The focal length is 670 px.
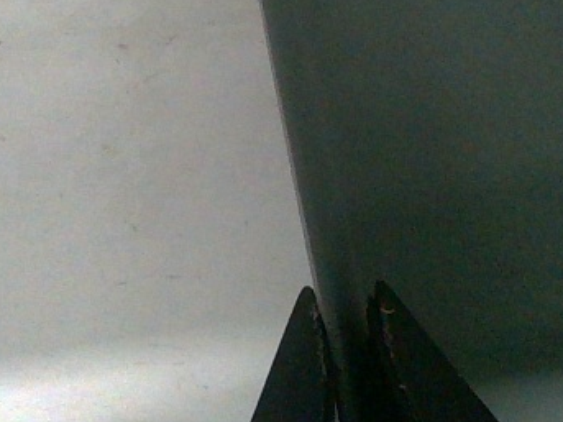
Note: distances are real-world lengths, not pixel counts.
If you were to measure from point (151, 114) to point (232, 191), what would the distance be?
0.155 ft

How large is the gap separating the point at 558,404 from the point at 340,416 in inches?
1.36

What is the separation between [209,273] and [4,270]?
66 millimetres

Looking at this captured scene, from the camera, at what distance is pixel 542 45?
0.448ft

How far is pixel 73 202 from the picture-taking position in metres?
0.225

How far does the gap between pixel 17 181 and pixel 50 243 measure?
0.099 ft

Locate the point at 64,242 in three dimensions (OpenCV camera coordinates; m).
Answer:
(-0.071, 0.010, 0.217)

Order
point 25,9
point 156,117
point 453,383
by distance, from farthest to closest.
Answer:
point 25,9 > point 156,117 > point 453,383

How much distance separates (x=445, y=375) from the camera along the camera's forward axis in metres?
0.079

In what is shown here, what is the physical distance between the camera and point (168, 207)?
0.730ft

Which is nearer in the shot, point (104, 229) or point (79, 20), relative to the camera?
point (104, 229)

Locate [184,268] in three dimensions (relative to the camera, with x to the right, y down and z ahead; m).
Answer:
(-0.031, 0.018, 0.210)

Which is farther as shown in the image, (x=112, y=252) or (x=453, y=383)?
(x=112, y=252)

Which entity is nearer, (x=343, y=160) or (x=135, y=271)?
(x=343, y=160)

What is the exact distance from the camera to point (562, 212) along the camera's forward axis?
115 mm

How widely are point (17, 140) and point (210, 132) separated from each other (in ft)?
0.232

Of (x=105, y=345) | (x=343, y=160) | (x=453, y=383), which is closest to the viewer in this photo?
(x=453, y=383)

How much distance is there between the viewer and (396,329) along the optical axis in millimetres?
86

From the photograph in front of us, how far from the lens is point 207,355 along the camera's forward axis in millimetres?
195

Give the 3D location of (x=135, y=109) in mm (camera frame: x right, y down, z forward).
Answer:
(-55, -39, 247)

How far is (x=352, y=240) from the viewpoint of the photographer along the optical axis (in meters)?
0.111

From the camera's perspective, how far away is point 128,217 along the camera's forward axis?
0.221 metres
